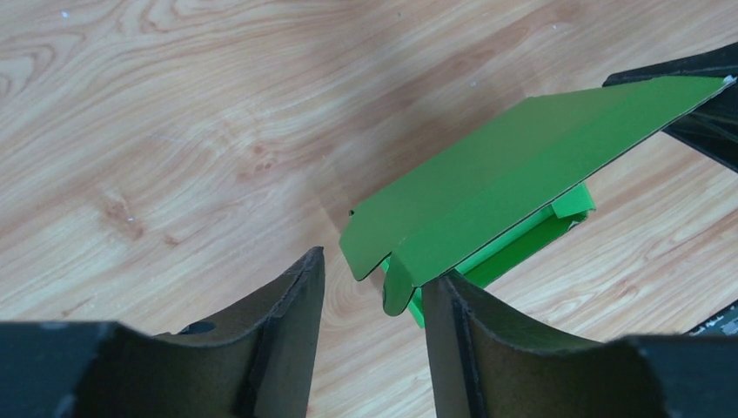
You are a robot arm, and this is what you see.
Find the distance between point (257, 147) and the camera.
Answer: approximately 23.3 cm
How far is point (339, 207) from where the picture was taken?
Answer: approximately 24.4 cm
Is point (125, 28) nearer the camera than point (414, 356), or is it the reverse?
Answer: point (125, 28)
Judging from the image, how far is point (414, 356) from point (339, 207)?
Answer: approximately 11.7 cm
